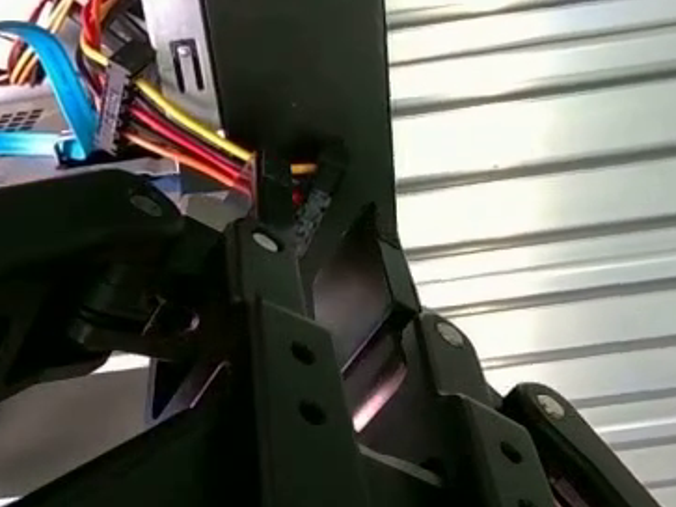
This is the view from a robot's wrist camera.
> Need to know the nearer one: pixel (594,196) or pixel (343,321).
That's pixel (343,321).
> Measure pixel (529,273) to pixel (343,321), straight line.
Around 29 centimeters, point to point.
> Identify the one closer to the camera: pixel (552,185) or pixel (334,498).
Going with pixel (334,498).
> Is pixel (263,187) set back farther from the camera than pixel (572,222)? (yes/no)
No.
> How far do you reckon pixel (334,498) is from pixel (263,187)?
That's roughly 8 centimeters.
> What distance is pixel (529,273) from the camera at?
Its depth is about 41 centimeters.
